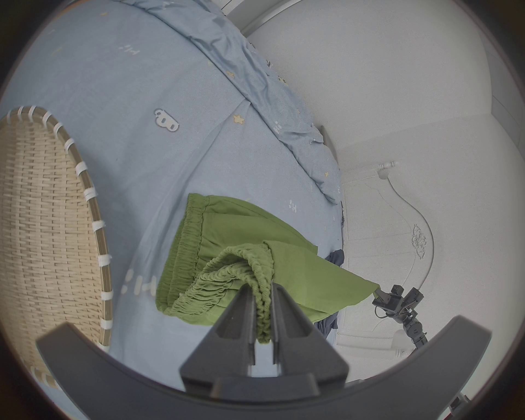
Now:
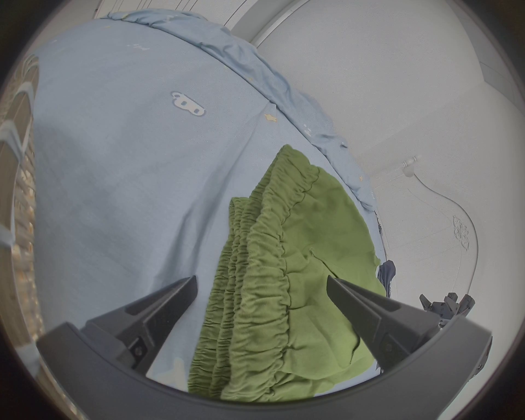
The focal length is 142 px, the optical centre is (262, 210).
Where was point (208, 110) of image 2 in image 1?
[181, 124]
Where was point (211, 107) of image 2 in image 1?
[184, 120]
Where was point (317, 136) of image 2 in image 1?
[286, 133]
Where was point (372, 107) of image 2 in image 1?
[363, 106]
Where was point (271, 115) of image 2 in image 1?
[240, 116]
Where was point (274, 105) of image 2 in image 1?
[248, 103]
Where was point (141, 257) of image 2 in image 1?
[141, 225]
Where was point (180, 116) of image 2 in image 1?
[160, 135]
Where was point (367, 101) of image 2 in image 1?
[359, 99]
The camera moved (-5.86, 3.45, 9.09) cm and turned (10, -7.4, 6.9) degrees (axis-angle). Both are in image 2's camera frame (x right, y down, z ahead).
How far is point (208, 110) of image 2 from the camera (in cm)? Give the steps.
Match in image 1: (181, 124)
Lens distortion: too large to triangulate
Depth by eye ≈ 15.5 cm
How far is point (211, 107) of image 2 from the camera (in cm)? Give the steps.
Match in image 1: (184, 120)
Lens distortion: too large to triangulate
Depth by eye ≈ 16.1 cm
